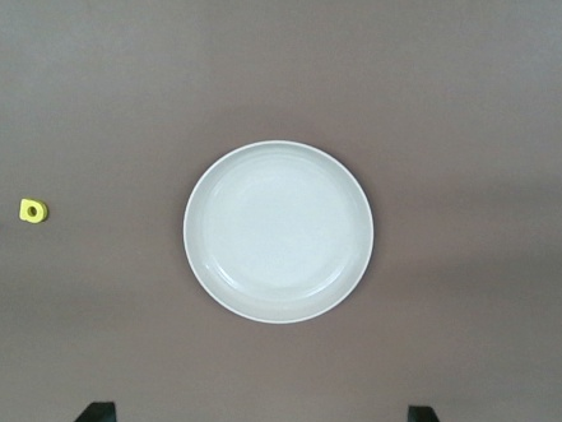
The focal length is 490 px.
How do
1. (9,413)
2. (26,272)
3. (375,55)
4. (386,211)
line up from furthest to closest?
(9,413), (26,272), (386,211), (375,55)

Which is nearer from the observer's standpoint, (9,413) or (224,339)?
(224,339)

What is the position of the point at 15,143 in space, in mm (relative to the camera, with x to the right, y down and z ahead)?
(-279, -71, 531)

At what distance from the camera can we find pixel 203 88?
50.9 cm

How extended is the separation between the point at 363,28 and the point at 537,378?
1.467ft

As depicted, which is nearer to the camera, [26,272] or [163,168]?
[163,168]

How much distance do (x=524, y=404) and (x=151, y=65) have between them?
57.7cm

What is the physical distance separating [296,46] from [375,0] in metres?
0.09

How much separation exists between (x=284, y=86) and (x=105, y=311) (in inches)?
12.85

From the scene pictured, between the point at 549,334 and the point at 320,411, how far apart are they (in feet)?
0.94

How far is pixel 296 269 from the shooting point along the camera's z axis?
1.784ft

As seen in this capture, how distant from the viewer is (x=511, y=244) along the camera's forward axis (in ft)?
1.74

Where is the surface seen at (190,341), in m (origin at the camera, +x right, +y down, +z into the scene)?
(-0.106, 0.153, 0.576)

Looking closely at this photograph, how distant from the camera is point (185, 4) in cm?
49.2

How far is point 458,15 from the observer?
0.48 m

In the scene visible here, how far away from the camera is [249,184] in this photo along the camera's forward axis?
0.52 meters

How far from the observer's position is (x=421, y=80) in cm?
49.7

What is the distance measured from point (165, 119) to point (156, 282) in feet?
0.60

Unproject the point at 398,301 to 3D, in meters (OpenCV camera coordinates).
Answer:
(0.134, 0.103, 0.552)

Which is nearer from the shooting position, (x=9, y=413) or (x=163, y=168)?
(x=163, y=168)

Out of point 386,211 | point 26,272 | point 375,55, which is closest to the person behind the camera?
point 375,55

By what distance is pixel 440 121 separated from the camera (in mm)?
506

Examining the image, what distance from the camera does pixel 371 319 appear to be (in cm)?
55.9
